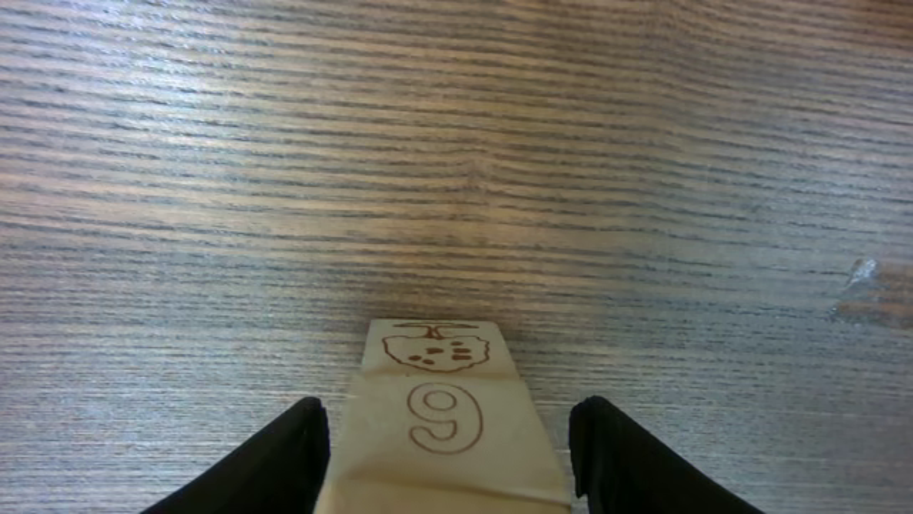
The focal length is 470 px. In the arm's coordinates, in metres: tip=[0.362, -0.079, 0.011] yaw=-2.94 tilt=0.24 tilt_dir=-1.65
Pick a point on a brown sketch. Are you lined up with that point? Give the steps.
Brown sketch: pixel (442, 404)
Where the gripper would land: (447, 371)
Error right in the picture: about -0.002 m
Error up in the picture: about 0.013 m, ignoring height (the point only appears below the landing spot because of the viewpoint)
Picture right, in the arm's axes = (cos(yaw), sin(yaw)) = (cos(-2.94), sin(-2.94)) = (-0.980, -0.200)
Picture up, in the arm's axes = (-sin(yaw), cos(yaw)) = (0.200, -0.980)
Move = error right * picture right + error up * picture up = -0.002 * (-0.980, -0.200) + 0.013 * (0.200, -0.980) = (0.005, -0.012) m
Target = tip + move = (0.362, -0.079) + (0.005, -0.012) = (0.367, -0.091) m
Length of the move = sqrt(0.005^2 + (-0.012)^2) = 0.013 m
Lined up (within 0.02 m)? 0.013 < 0.02, so yes
